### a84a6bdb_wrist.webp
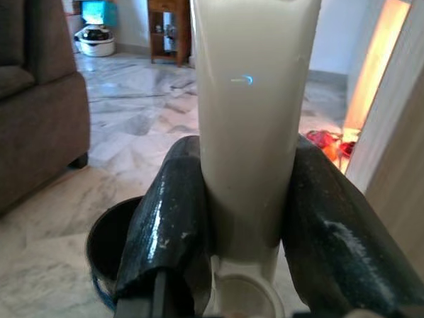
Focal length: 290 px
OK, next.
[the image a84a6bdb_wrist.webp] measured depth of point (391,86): 87.6 centimeters
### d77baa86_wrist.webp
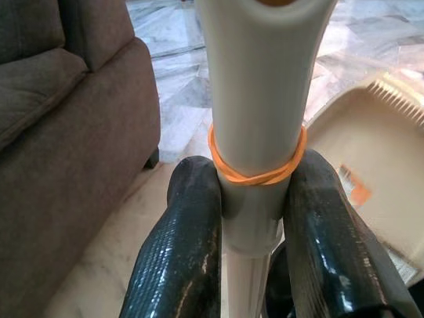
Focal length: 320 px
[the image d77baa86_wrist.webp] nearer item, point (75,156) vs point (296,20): Point (296,20)
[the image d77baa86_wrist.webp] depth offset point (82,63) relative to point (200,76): -86.6 centimeters
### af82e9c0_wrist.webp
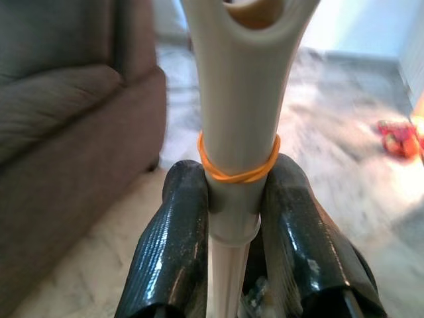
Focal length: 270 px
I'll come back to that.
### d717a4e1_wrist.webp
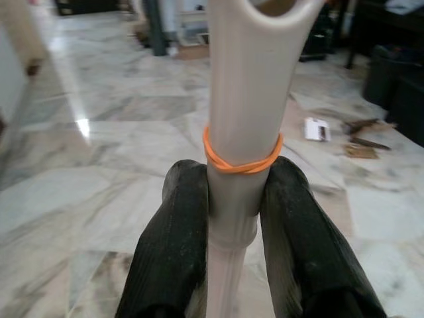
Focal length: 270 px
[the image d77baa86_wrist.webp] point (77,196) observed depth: 74.0 centimeters
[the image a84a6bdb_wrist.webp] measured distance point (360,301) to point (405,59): 94.3 centimeters
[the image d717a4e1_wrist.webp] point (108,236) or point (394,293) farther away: Point (108,236)
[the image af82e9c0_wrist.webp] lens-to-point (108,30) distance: 80.8 centimeters
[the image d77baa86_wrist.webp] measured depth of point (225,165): 7.9 centimeters
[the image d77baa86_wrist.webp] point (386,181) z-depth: 47.0 centimeters
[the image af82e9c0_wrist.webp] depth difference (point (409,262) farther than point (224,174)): 79.0 centimeters
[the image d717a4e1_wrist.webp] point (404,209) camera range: 100.7 centimeters
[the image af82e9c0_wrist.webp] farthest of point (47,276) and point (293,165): Point (47,276)
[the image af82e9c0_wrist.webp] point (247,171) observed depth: 7.6 centimeters
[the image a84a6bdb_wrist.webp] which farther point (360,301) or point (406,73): Point (406,73)
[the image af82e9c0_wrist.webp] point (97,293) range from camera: 80.6 centimeters
